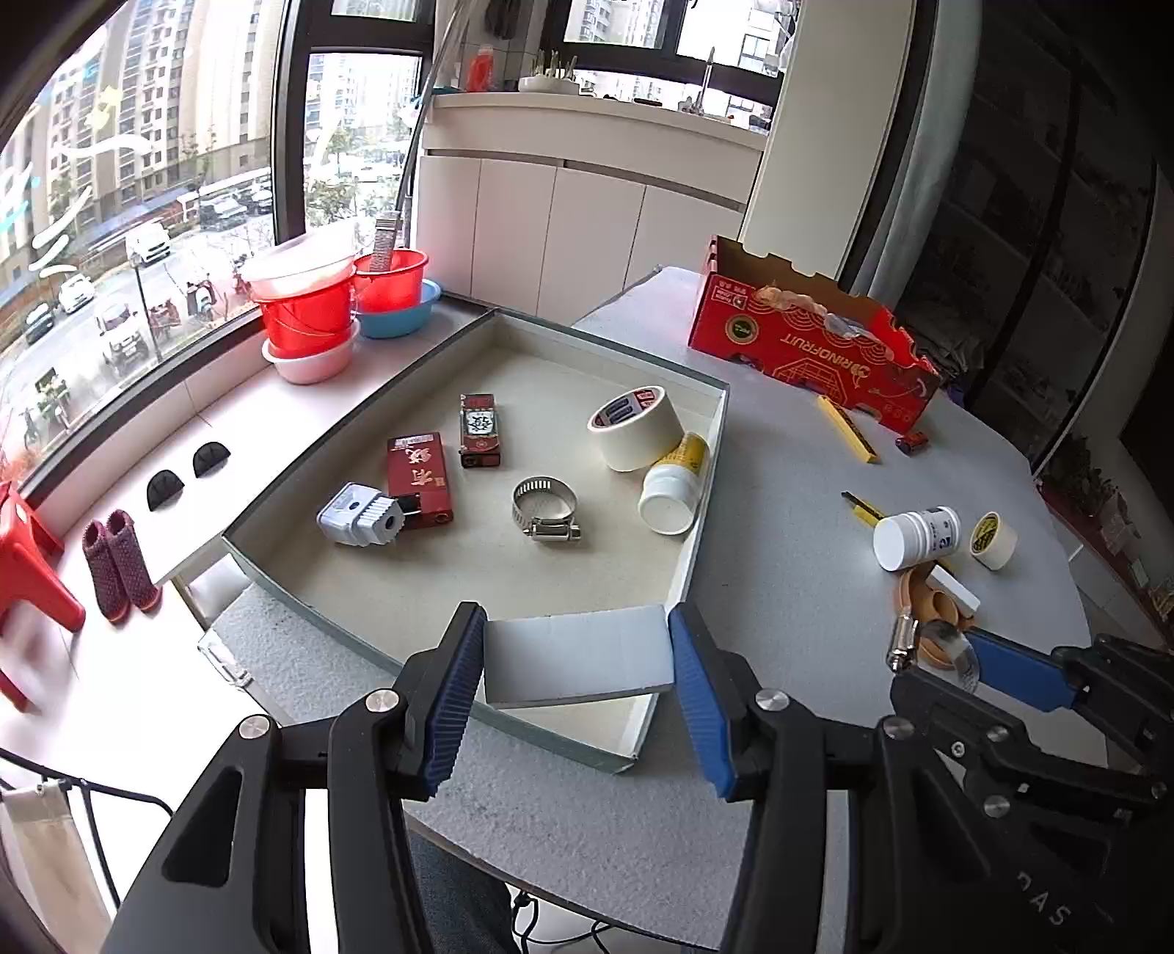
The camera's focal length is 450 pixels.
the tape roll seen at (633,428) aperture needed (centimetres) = 5
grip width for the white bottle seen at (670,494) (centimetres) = 3
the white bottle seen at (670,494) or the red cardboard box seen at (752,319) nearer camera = white bottle
